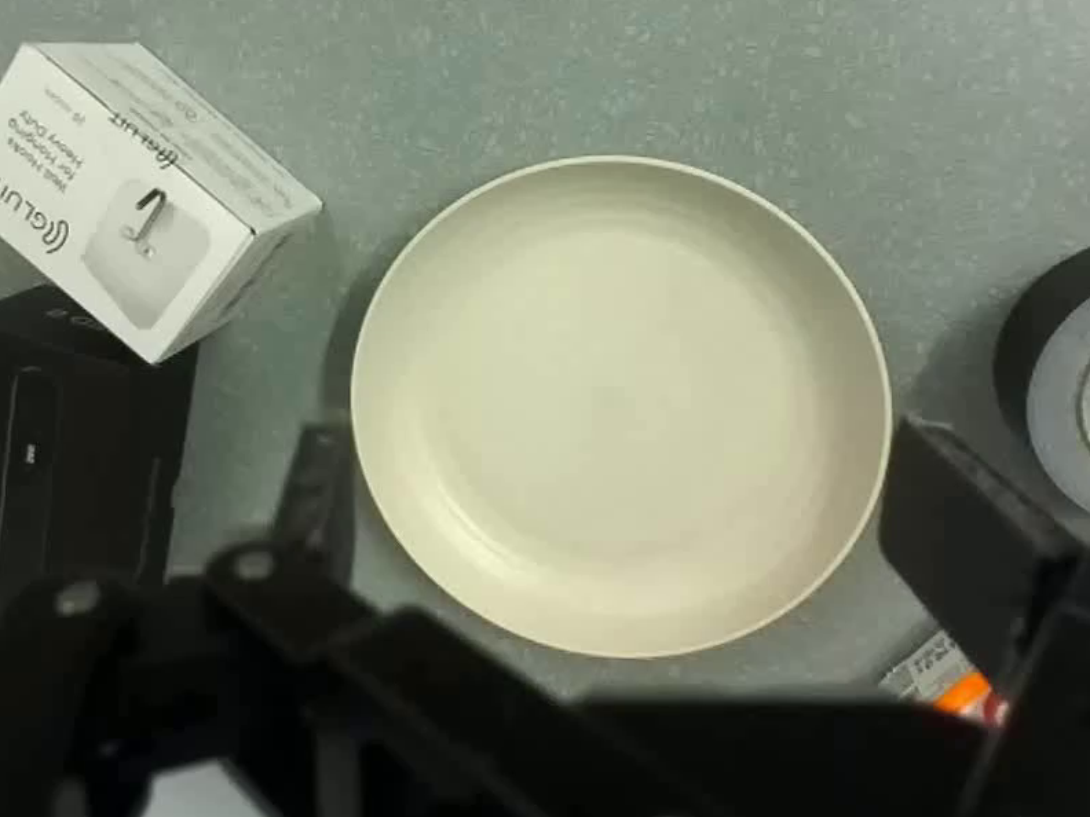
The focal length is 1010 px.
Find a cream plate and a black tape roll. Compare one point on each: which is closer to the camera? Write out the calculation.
Cream plate: pixel (622, 290), depth ≈ 49.3 cm
Black tape roll: pixel (1064, 427), depth ≈ 41.5 cm
Compare the depths: 41.5 < 49.3
Answer: black tape roll
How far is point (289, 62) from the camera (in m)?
0.509
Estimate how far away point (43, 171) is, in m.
0.461
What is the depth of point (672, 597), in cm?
52.0
